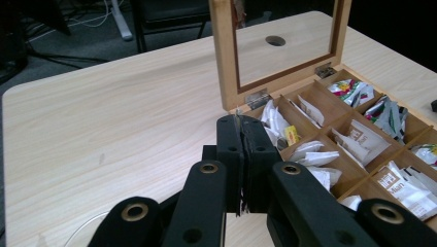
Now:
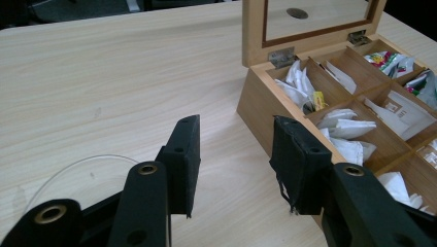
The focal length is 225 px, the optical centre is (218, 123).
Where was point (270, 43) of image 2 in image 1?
[245, 89]
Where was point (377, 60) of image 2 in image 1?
[344, 87]
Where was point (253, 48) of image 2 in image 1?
[230, 96]
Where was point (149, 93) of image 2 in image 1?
[146, 135]
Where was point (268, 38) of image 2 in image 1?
[242, 84]
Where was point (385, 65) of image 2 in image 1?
[351, 92]
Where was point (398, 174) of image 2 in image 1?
[358, 197]
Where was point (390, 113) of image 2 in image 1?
[352, 141]
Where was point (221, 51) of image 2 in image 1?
[207, 87]
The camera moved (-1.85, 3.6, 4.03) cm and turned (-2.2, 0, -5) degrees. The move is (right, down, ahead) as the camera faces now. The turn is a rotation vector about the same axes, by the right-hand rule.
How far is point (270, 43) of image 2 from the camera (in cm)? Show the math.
Same point in image 1: (245, 89)
Lens distortion: small
Without the rotation = (245, 89) rotated by (2.2, 0, 5) degrees = (248, 83)
Shift in y = 83 − 43 = 40 px
Pixels from centre = 83 − 123 = -40 px
Depth = (focal length × move down − pixels from centre × move ahead) / shift = (225 × 3.6 − (-40) × 4.03) / 40 = (810 − (-161.2)) / 40 = 971.2 / 40 = 24.3 cm
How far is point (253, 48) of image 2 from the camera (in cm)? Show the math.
Same point in image 1: (230, 96)
Lens distortion: small
Without the rotation = (230, 96) rotated by (2.2, 0, 5) degrees = (233, 88)
Shift in y = 88 − 48 = 40 px
Pixels from centre = 88 − 123 = -35 px
Depth = (focal length × move down − pixels from centre × move ahead) / shift = (225 × 3.6 − (-35) × 4.03) / 40 = (810 − (-141.05)) / 40 = 951.05 / 40 = 23.8 cm
